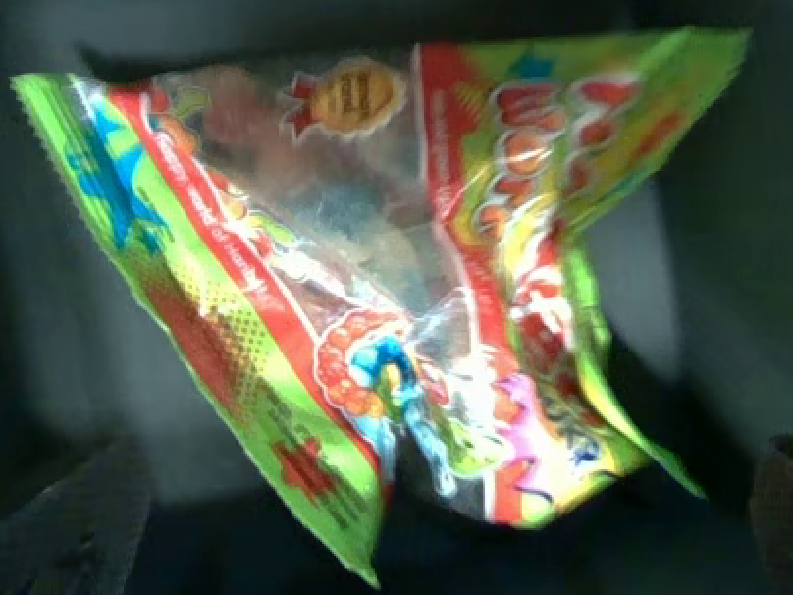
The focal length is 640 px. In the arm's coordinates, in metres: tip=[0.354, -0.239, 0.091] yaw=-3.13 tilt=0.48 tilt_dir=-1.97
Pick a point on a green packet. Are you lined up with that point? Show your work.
Green packet: pixel (399, 281)
Going straight down, the gripper lands at: (387, 370)
Offset right in the picture ≈ 0.002 m
Offset up in the picture ≈ 0.023 m
Picture right, in the arm's axes = (cos(yaw), sin(yaw)) = (cos(-3.13), sin(-3.13)) = (-1.000, -0.012)
Picture up, in the arm's axes = (-sin(yaw), cos(yaw)) = (0.012, -1.000)
Move = offset right × picture right + offset up × picture up = 0.002 × (-1.000, -0.012) + 0.023 × (0.012, -1.000) = (-0.002, -0.023) m
Goal = tip + move = (0.354, -0.239) + (-0.002, -0.023) = (0.352, -0.262) m
Length of the move = √((-0.002)² + (-0.023)²) = 0.023 m
Lined up (within 0.02 m)? 0.023 ≥ 0.02, so no
